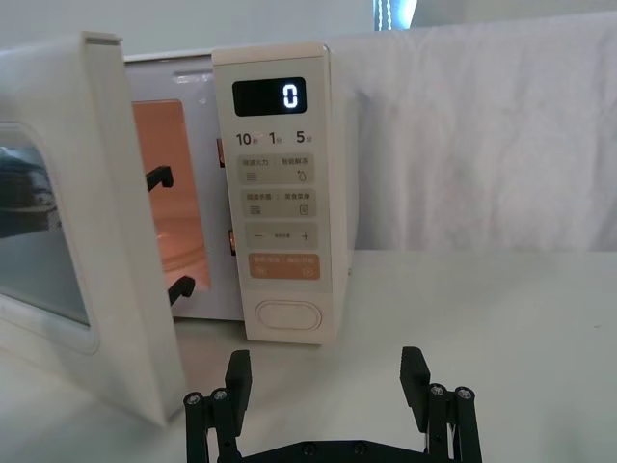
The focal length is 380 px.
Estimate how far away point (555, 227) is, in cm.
57.5
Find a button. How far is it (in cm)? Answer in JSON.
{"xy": [275, 313], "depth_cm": 32.5}
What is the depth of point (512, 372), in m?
0.306
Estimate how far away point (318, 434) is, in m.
0.259
